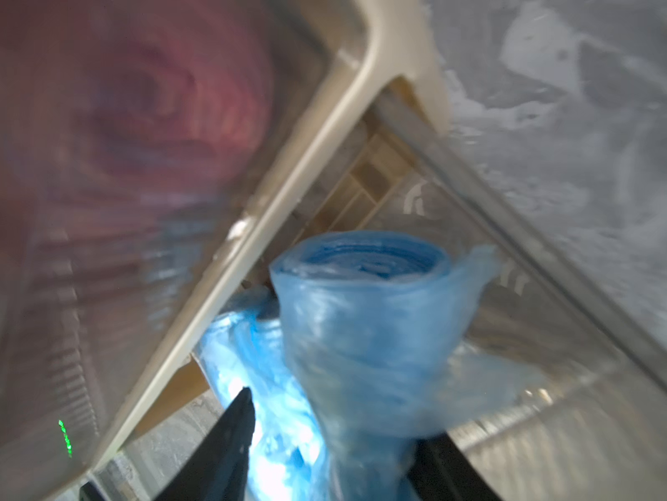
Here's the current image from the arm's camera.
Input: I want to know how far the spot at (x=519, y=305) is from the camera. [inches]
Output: 4.6 inches
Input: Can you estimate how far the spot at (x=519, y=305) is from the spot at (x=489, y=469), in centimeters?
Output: 7.3 centimeters
